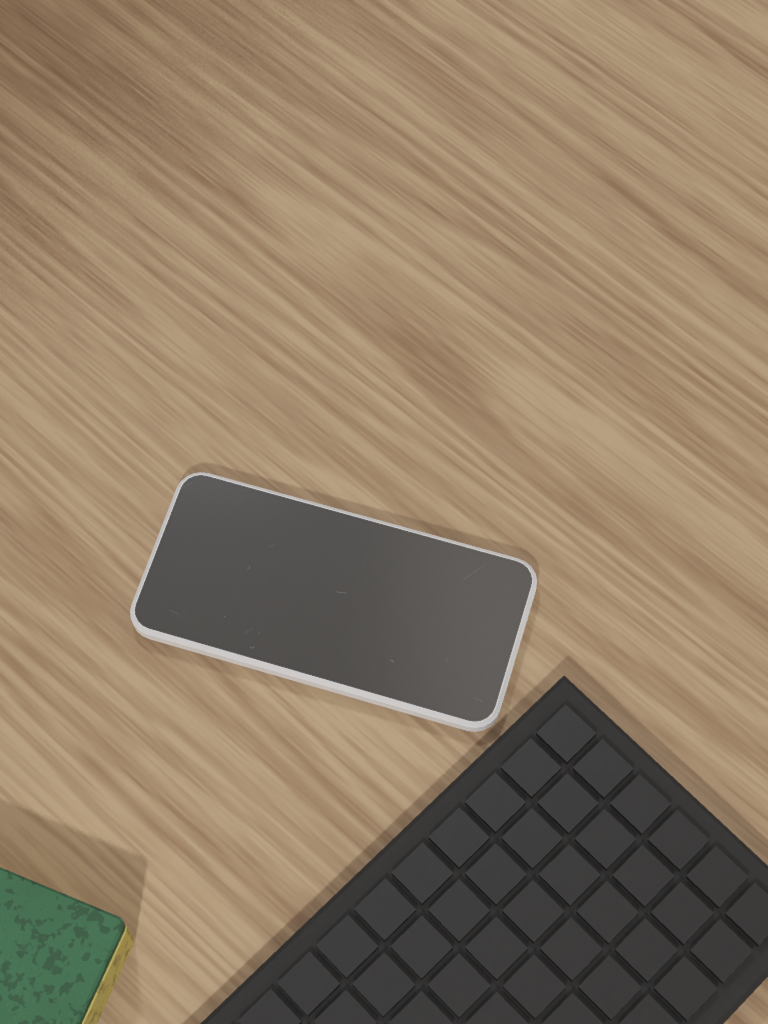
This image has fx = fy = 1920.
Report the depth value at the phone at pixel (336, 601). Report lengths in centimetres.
75.6 cm.

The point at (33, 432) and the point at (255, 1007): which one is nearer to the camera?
The point at (255, 1007).

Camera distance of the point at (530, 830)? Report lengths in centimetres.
70.8 cm.

